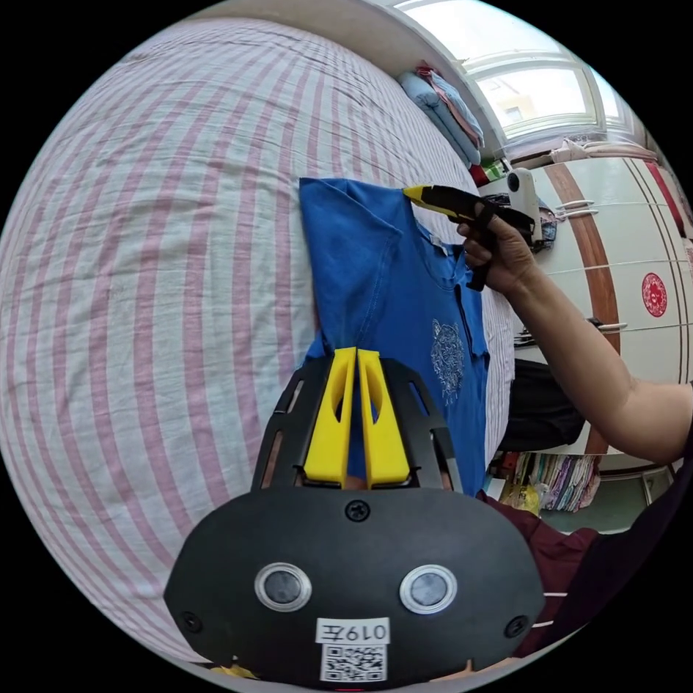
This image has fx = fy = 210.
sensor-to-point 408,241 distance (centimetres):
54.7
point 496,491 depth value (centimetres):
245.1
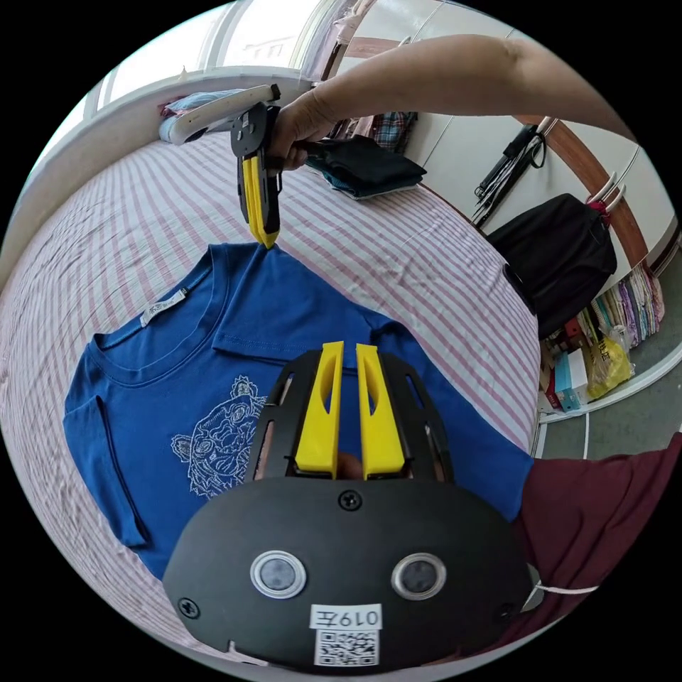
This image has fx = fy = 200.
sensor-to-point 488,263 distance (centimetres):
95.4
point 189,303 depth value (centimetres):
43.2
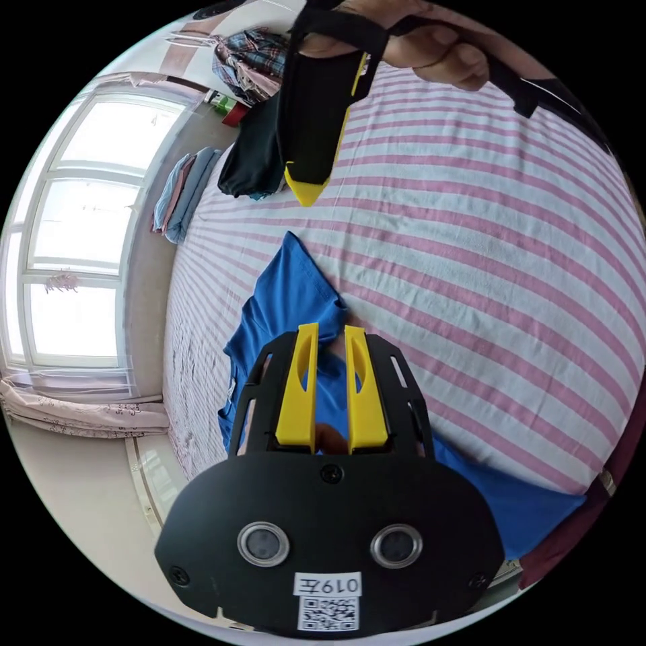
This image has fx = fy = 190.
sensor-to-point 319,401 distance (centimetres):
49.8
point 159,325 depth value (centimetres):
254.8
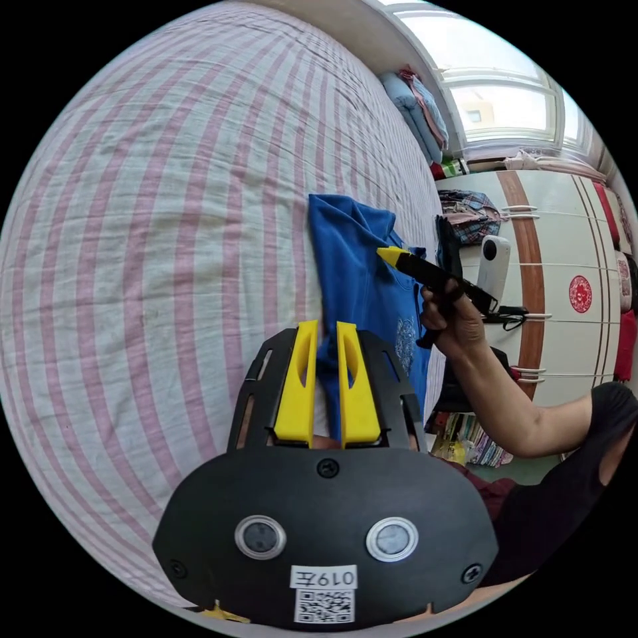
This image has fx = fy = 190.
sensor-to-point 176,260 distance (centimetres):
20.0
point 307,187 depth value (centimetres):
36.5
